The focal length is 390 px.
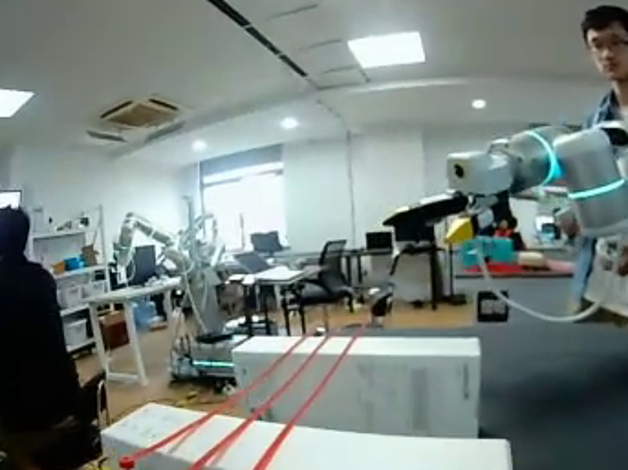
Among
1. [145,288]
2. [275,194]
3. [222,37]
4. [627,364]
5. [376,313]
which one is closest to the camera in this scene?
[627,364]

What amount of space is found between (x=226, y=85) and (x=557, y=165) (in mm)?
3672

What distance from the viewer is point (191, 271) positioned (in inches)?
114.07

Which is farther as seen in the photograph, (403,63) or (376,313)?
(403,63)

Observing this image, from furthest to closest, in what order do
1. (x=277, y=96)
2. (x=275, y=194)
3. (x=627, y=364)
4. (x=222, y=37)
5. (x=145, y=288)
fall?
(x=275, y=194)
(x=277, y=96)
(x=145, y=288)
(x=222, y=37)
(x=627, y=364)

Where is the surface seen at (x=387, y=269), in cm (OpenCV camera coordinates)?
(94.8, 44.7, 496.2)

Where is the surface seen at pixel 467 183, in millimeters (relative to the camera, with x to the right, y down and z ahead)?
(224, -83, 546)

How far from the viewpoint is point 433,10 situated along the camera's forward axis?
2.437 m

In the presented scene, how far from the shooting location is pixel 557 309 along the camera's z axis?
1.562m

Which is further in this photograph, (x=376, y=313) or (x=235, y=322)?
(x=235, y=322)

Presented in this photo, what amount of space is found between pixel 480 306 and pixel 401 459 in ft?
5.674

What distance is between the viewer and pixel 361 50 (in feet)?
10.093

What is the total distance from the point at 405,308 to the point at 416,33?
3.311 m

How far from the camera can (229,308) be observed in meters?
5.157

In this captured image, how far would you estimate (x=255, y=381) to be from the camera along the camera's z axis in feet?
1.376

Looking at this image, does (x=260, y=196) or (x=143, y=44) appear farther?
(x=260, y=196)

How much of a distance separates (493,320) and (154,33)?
2.945 meters

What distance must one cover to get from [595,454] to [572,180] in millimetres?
416

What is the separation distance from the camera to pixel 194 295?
2912mm

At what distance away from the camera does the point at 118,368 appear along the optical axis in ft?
10.679

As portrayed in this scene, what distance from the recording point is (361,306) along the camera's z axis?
15.931 feet

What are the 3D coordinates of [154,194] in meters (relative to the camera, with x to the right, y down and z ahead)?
(-2.537, -0.726, 5.819)

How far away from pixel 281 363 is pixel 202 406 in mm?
2238
